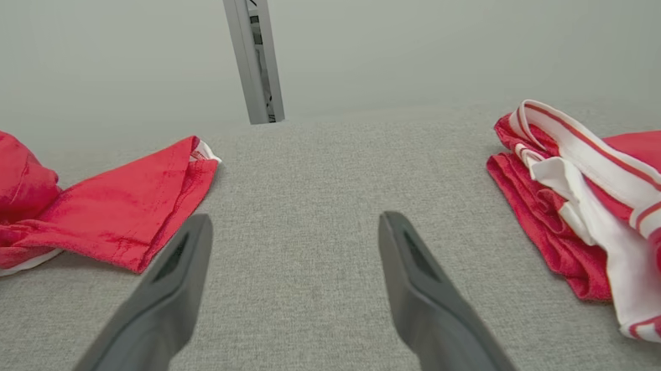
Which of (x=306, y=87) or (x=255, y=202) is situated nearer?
(x=255, y=202)

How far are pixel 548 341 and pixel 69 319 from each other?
0.247 metres

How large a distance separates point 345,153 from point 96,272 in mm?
207

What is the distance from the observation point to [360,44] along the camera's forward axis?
0.658 m

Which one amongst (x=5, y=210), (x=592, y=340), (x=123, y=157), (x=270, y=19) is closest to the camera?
(x=592, y=340)

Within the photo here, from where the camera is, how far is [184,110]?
2.286ft

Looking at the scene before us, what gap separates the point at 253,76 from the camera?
67.9 cm

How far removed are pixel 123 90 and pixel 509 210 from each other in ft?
2.051

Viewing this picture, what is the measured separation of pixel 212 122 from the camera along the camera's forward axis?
710 mm

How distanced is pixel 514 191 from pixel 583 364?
4.74 inches

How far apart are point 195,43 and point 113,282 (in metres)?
0.492

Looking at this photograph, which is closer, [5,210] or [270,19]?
[5,210]

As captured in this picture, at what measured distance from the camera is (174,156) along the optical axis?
32.7 centimetres

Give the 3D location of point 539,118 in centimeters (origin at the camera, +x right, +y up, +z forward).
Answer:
(14.7, 4.8, 30.9)

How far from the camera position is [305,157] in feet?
1.170

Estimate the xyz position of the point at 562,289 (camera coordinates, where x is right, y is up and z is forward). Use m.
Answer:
(0.119, -0.053, 0.232)

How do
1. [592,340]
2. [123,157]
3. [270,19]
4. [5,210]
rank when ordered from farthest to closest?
[270,19] → [123,157] → [5,210] → [592,340]

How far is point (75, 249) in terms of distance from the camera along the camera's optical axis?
0.800ft

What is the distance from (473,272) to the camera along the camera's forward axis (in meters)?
0.242

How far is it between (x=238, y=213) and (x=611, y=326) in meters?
0.217

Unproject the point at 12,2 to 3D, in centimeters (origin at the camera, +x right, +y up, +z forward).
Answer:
(-48.8, 28.0, 56.8)

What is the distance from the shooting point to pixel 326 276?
0.242 metres

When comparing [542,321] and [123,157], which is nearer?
[542,321]
